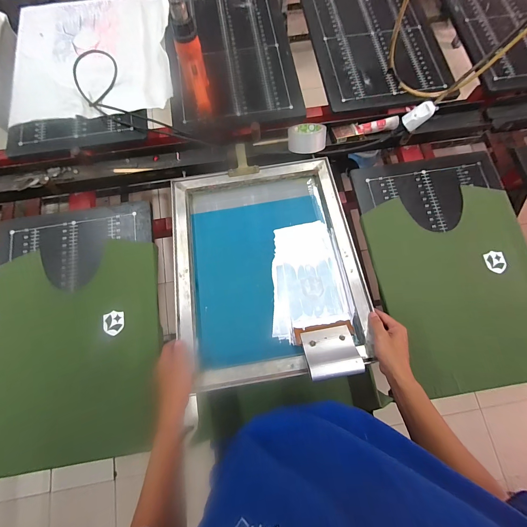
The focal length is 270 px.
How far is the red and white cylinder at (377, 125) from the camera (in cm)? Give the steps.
Opposite edges: (355, 131), (399, 121)
Real size ≈ 12.8 cm
Size in the image = √((399 − 355)² + (131 − 121)²) = 45 px
Depth = focal length × real size / size in the image = 270 × 12.8 / 45 = 76.8 cm
